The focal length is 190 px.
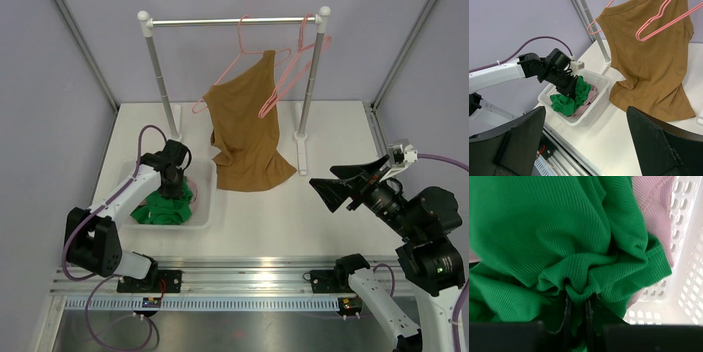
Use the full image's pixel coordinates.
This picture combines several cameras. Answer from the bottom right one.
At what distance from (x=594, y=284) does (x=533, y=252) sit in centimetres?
4.2

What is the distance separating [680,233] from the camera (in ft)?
0.662

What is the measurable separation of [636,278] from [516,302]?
0.287 ft

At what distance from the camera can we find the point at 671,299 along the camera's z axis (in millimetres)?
238

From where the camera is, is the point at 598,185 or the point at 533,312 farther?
the point at 533,312

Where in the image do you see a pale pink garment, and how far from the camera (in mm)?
(656, 196), 138 mm

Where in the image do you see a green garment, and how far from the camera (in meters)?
(538, 215), 0.103 meters

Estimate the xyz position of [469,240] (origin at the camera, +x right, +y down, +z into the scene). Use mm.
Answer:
(-76, -15, 123)

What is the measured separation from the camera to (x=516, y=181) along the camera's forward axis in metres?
0.093

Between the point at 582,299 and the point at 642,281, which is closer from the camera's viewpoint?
the point at 582,299

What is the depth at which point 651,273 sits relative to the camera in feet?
0.452

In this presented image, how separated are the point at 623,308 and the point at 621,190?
88 millimetres

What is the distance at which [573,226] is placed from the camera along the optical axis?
106 mm

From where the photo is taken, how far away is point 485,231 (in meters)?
0.109

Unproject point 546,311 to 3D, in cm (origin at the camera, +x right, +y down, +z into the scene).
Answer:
(-1.8, 2.2, 9.0)

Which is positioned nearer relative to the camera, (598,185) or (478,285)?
(598,185)

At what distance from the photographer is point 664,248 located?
14.3 centimetres

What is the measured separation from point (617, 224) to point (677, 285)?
0.148 meters

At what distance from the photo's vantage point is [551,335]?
40 millimetres
